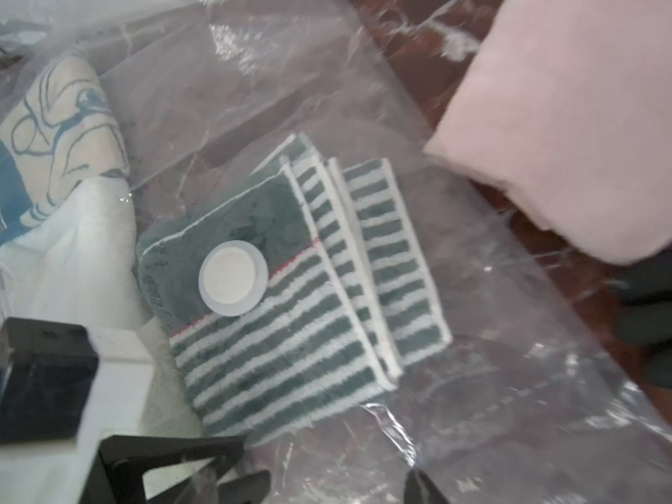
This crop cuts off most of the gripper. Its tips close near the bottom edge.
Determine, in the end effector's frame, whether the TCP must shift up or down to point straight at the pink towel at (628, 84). Up
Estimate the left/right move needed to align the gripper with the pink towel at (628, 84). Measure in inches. Right by 7.2 inches
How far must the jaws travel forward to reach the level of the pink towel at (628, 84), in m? 0.167 meters
